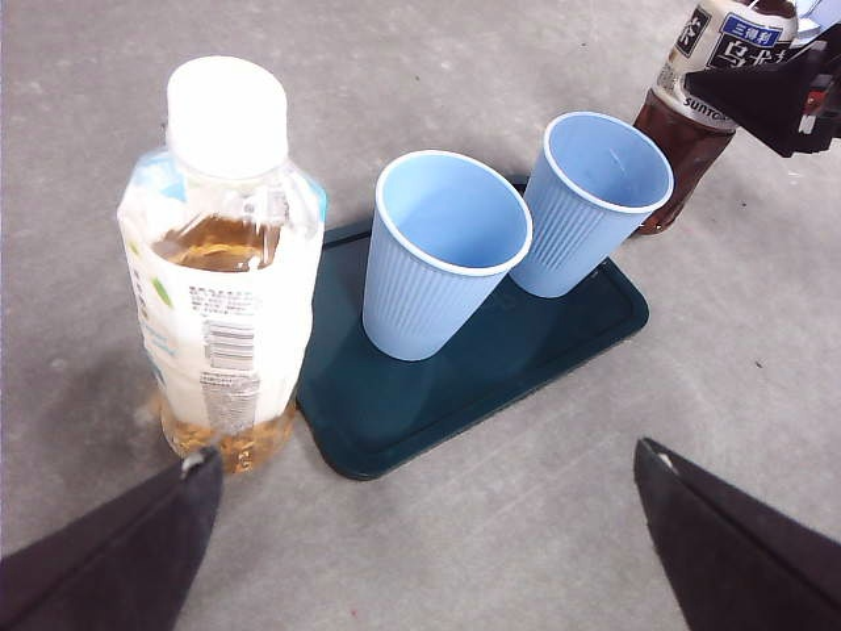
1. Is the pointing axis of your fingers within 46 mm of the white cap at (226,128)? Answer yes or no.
No.
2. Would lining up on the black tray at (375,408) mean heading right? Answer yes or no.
No.
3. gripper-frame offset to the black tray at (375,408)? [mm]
Left: 33 mm, down: 101 mm, forward: 202 mm.
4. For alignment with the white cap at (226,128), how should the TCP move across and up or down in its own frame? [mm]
Left: 54 mm, up: 62 mm.
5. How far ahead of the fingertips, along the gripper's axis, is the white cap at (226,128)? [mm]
Roughly 59 mm.
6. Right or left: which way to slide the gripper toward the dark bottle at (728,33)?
Right.
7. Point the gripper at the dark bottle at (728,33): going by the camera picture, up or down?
Up.
